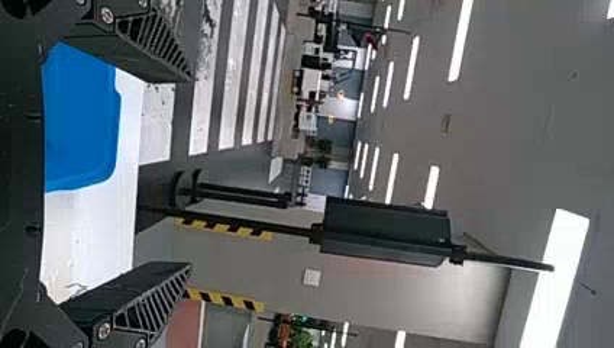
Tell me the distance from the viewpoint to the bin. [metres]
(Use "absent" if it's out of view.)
0.40
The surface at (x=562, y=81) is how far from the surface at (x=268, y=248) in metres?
2.48
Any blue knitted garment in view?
nope
